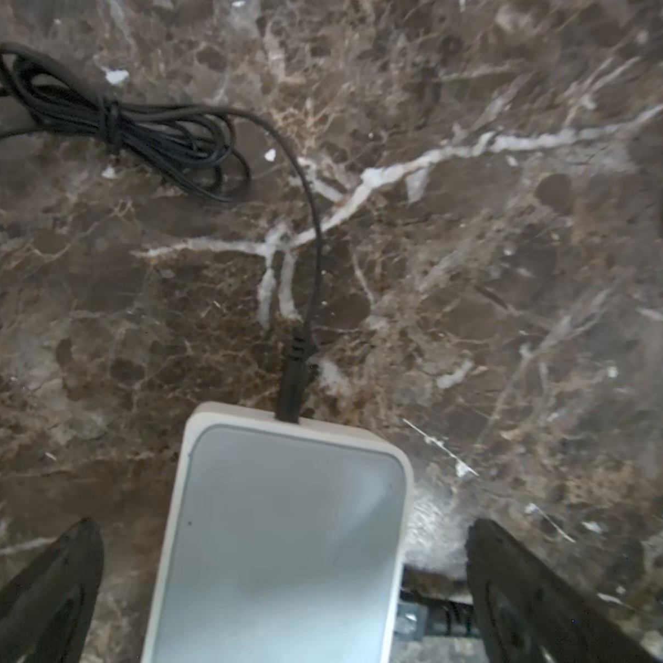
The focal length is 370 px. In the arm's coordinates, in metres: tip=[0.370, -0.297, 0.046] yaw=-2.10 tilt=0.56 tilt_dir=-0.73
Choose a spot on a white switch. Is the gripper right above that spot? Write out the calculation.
White switch: at (277, 546)
Spot straight below the gripper: (276, 525)
Error right in the image ≈ 0.001 m
Error up in the image ≈ -0.005 m
Image right, in the arm's axes = (cos(yaw), sin(yaw)) = (cos(-2.10), sin(-2.10)) = (-0.505, -0.863)
Image up, in the arm's axes = (-sin(yaw), cos(yaw)) = (0.863, -0.505)
Move = error right × image right + error up × image up = 0.001 × (-0.505, -0.863) + (-0.005) × (0.863, -0.505) = (-0.005, 0.002) m
New position = tip + move = (0.370, -0.297) + (-0.005, 0.002) = (0.365, -0.295) m
Distance to move = √((-0.005)² + 0.002²) = 0.005 m
Lined up (within 0.02 m)? 0.005 < 0.02, so yes
